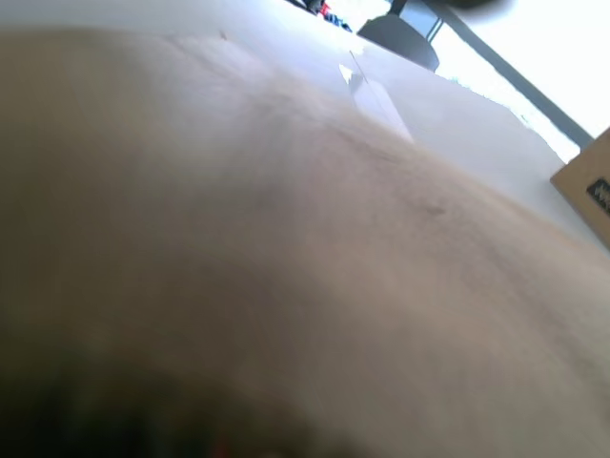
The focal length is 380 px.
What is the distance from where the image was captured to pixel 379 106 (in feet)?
1.226

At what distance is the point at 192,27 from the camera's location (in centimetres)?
29.8

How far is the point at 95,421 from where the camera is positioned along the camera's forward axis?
11.4cm

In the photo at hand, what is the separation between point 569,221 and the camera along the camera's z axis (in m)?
0.390

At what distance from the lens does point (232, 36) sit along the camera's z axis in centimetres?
32.0

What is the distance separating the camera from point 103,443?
102mm
